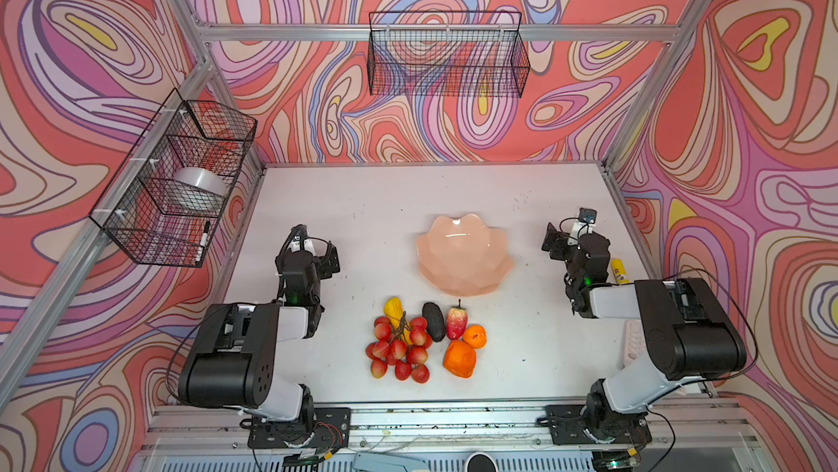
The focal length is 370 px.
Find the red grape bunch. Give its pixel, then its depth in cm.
(391, 347), 79.1 cm
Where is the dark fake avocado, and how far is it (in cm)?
(436, 325), 84.5 cm
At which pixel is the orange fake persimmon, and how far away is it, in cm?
(460, 356), 78.3 cm
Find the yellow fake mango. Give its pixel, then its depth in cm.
(393, 308), 87.1 cm
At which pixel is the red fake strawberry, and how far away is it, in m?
(457, 318), 0.853 m
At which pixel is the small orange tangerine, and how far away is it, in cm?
(475, 335), 83.2 cm
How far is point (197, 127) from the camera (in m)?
0.888
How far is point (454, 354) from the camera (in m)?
0.785
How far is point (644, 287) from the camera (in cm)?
52.1
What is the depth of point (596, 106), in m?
1.125
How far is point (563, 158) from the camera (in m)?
1.279
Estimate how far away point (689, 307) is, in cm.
53.5
